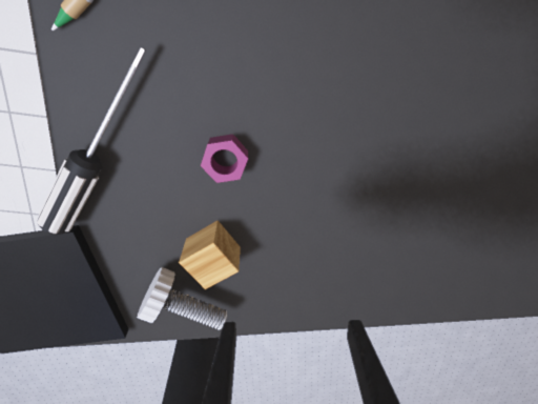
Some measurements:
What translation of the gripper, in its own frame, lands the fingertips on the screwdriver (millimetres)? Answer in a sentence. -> The TCP reaches the screwdriver after a tool-frame translation of 120 millimeters left, 27 millimeters up and 91 millimeters forward.
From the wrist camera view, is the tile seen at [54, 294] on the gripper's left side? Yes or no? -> yes
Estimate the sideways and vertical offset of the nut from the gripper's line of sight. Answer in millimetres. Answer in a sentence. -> For a straight-on approach to the nut, shift the end effector 39 millimeters left and 23 millimeters up.
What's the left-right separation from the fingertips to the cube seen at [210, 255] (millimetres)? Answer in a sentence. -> The off-center distance of the cube seen at [210, 255] from the gripper centerline is 46 millimeters left.
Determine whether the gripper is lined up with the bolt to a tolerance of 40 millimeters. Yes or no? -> no
